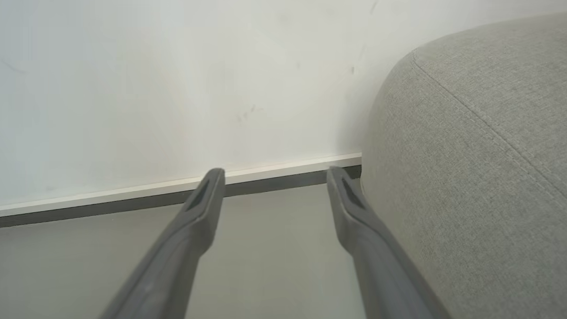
A string stretched from the surface at (307, 312) to the surface at (296, 199) would measure 22.8 cm.
The z-distance from the camera to the surface at (234, 145) is 49.6 cm.
The estimated distance from the surface at (488, 224) to the surface at (436, 81) is 13.5 cm.
In this image, the surface at (436, 81) is behind the surface at (488, 224) by roughly 8.0 cm.
The photo places the surface at (157, 144) at a depth of 49.0 cm.
